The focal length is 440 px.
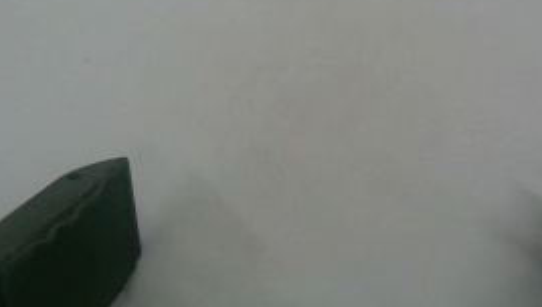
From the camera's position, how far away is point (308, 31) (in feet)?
0.397

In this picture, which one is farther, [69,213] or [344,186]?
[344,186]

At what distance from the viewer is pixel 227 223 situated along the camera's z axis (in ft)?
0.346

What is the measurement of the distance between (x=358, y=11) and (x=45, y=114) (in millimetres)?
88

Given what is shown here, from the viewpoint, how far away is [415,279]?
0.319 ft

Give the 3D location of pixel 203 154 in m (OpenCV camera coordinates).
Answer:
(-0.016, 0.000, 0.111)

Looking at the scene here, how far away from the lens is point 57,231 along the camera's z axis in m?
0.065

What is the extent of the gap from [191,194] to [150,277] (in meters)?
0.022

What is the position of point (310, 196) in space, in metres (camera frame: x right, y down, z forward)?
(0.010, 0.010, 0.105)

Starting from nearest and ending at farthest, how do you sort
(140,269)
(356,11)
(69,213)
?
(69,213)
(140,269)
(356,11)

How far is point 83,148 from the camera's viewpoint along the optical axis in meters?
0.115

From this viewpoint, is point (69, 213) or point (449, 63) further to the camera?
point (449, 63)

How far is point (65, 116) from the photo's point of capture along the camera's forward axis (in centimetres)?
11.8

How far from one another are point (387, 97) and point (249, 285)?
0.058 meters

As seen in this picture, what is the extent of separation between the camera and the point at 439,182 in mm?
103

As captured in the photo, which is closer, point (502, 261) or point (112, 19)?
point (502, 261)

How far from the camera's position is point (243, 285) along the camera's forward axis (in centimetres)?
10.1

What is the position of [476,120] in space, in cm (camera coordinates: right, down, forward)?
(5.2, -0.9, 10.8)

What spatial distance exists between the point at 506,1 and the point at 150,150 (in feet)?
0.349

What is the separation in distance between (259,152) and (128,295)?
0.141ft

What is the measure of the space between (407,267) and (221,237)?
4.4cm

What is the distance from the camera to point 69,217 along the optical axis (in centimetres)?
6.8

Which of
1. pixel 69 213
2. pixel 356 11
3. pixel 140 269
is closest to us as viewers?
pixel 69 213
